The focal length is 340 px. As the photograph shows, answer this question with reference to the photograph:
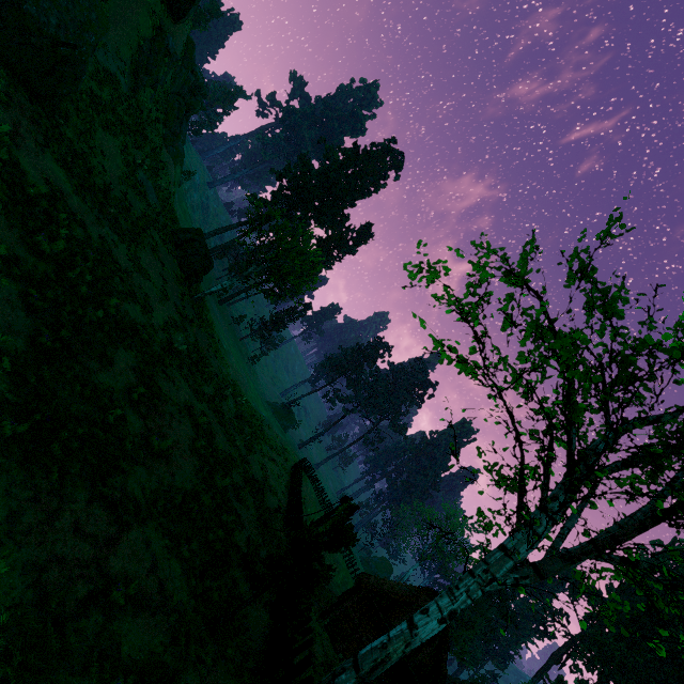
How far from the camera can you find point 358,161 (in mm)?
64250

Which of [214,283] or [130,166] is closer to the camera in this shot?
[130,166]

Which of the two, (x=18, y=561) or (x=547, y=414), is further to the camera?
(x=547, y=414)

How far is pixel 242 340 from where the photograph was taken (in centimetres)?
7112

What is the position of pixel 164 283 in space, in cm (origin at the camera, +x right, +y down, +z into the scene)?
(-985, -322, 1892)

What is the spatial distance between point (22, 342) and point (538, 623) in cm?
9507

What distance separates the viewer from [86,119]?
14891 mm

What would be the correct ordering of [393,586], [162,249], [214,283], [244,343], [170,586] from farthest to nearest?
[244,343], [214,283], [393,586], [162,249], [170,586]

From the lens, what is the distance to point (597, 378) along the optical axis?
210 inches

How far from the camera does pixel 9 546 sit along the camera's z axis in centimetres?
492

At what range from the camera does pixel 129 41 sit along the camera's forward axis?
65.5 feet

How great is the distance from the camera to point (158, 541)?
733 centimetres

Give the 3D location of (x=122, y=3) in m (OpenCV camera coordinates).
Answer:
(-11.97, -18.44, 18.64)

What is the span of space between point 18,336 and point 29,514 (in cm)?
343

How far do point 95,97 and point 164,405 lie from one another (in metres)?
15.2

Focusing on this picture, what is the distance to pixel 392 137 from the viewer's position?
62719 millimetres

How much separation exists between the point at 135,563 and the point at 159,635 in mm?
1292

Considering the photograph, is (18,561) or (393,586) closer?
(18,561)

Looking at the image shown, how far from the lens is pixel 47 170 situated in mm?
11383

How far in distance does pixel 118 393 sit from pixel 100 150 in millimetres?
13405

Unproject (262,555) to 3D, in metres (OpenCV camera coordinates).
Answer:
(-2.85, 7.64, 12.25)

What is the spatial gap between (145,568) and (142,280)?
12.9 m

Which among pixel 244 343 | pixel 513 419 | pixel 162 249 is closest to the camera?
pixel 513 419
